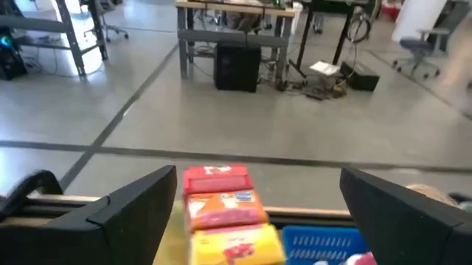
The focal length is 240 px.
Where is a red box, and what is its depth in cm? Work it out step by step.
Pixel: (207, 179)
Edge pixels: (183, 185), (247, 172)
Size in the image = √((247 - 183)² + (185 - 172)²) = 65 px
Actual size ≈ 7.0 cm
Distance from the camera = focal length · actual size / size in the image = 240 · 7.0 / 65 = 25.8 cm
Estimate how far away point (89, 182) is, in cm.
146.6
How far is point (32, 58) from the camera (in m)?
2.765
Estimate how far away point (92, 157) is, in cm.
164.9
